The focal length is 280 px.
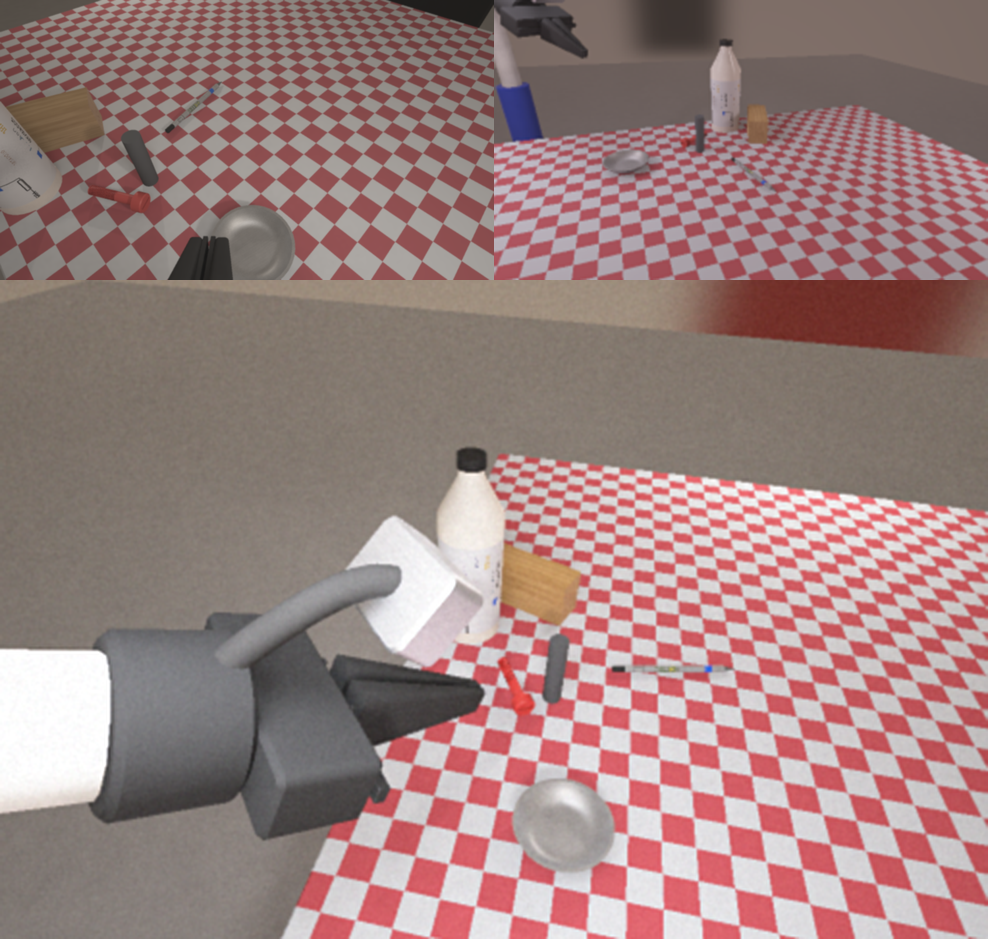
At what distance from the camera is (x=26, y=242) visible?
0.300m

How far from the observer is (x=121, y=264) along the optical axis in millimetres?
284

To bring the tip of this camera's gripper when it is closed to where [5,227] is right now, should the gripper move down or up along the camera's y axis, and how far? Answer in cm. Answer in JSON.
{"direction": "down", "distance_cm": 6.0}

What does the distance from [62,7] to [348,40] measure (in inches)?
101.50

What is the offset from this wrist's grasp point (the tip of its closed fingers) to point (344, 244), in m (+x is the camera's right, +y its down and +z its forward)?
(0.115, 0.073, 0.205)

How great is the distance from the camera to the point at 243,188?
13.49 inches

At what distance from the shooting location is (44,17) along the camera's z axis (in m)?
2.182

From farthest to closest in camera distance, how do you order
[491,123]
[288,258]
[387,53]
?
[387,53], [491,123], [288,258]

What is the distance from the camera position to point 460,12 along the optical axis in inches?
43.98

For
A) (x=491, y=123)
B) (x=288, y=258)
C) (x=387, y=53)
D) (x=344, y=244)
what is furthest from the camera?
(x=387, y=53)

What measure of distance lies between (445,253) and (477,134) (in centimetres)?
20.8

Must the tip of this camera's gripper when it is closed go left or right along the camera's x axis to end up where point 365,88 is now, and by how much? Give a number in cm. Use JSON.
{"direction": "right", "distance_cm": 21.1}

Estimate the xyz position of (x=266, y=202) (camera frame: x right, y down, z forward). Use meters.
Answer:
(0.022, 0.074, 0.329)

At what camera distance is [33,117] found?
0.349m

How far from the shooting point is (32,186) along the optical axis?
0.307 metres

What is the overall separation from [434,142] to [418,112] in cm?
6.1

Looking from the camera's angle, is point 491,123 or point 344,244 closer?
point 344,244

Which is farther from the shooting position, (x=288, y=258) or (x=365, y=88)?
(x=365, y=88)

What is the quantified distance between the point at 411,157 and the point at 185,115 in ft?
1.046

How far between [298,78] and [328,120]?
0.360 feet

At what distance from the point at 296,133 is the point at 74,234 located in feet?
0.976

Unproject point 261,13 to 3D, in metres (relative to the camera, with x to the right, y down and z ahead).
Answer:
(0.034, -0.296, 0.662)

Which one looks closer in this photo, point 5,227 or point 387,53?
point 5,227

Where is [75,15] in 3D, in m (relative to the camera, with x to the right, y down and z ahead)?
(-0.404, -0.292, 0.662)

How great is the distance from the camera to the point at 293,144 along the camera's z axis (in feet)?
1.277

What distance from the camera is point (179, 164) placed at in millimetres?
368

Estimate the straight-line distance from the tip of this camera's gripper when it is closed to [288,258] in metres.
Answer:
0.205
